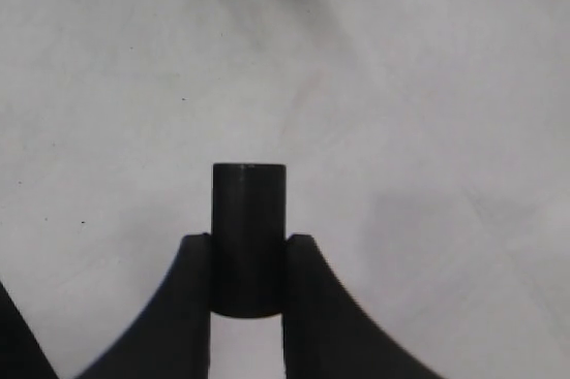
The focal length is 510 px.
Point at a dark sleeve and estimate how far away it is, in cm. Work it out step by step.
Pixel: (248, 201)
Endpoints: (247, 317), (249, 163)
Apparent size = √((249 - 247)² + (317 - 163)²) = 154 px
Physical size ≈ 3.2 cm
Distance from the camera = focal length · physical size / apparent size = 510 · 3.2 / 154 = 10.6 cm
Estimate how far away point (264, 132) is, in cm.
36.3
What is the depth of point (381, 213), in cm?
36.6
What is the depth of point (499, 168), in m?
0.382
